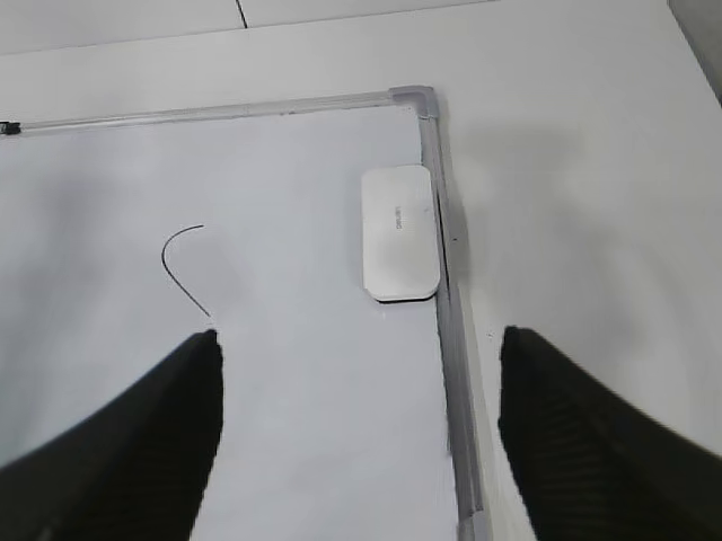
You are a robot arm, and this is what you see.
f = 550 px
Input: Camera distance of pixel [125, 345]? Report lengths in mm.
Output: Maybe 459 millimetres.
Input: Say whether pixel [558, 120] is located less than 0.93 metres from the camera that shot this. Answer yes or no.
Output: yes
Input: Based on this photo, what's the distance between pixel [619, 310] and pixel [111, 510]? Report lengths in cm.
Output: Looks like 43.8 centimetres.
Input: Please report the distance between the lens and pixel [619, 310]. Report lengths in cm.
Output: Its depth is about 43.9 centimetres.
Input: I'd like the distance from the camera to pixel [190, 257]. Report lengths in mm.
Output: Around 498 millimetres.
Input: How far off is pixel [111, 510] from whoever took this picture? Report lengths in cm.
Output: Around 6.9 centimetres.
